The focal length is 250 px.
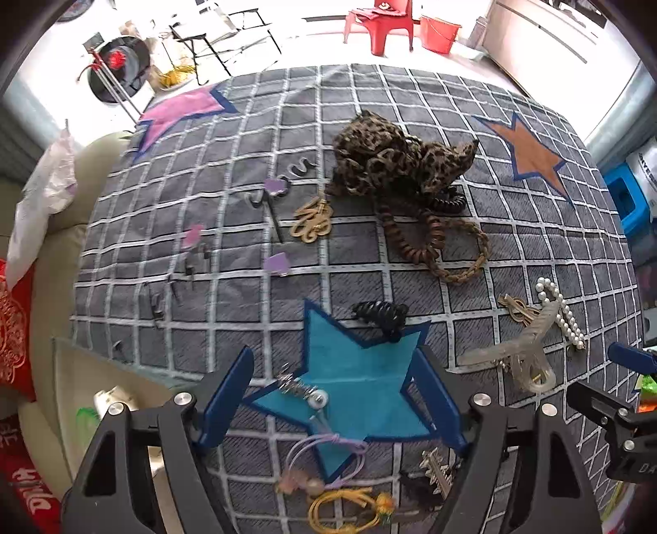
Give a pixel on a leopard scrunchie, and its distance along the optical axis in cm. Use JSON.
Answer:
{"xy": [393, 160], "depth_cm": 16.1}

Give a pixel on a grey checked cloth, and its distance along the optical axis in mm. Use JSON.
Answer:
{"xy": [356, 270], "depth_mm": 180}

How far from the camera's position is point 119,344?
0.17 m

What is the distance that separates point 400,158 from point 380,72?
22.1 cm

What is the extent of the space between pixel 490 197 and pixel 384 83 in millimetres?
199

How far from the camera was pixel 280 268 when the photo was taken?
178 millimetres

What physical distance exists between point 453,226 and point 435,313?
0.239ft

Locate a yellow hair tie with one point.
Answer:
[349, 509]

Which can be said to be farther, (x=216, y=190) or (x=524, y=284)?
(x=216, y=190)

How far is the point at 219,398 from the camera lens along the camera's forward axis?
0.08 m

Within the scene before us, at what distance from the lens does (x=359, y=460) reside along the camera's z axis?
14.4cm

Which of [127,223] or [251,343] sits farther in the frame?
[127,223]

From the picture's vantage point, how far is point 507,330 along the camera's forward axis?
16.3 centimetres

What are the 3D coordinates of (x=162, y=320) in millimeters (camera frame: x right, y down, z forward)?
(-139, 32, 173)

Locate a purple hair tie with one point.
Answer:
(328,456)

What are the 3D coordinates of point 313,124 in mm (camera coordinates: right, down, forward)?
(-19, -160, 225)

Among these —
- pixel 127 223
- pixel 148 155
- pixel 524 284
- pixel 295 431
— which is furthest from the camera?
pixel 148 155

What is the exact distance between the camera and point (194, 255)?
0.620ft

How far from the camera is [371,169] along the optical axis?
0.534ft

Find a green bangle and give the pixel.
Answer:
(83, 418)

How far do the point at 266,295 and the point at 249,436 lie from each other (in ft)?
0.34

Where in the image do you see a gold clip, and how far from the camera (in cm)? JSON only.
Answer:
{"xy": [311, 219], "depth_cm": 19.2}

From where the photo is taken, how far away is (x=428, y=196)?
0.17 metres
